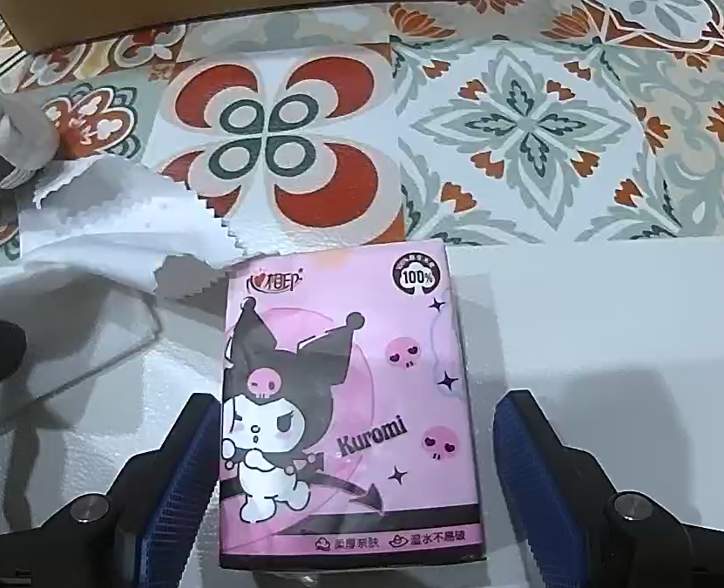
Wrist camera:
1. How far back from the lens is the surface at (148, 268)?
~13.8 cm
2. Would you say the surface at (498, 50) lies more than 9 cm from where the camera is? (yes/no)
yes
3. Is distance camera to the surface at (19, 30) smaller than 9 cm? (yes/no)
no
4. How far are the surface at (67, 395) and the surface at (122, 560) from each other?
~8.9 cm
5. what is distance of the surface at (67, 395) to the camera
~14.0 cm
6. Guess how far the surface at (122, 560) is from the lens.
~6.7 cm
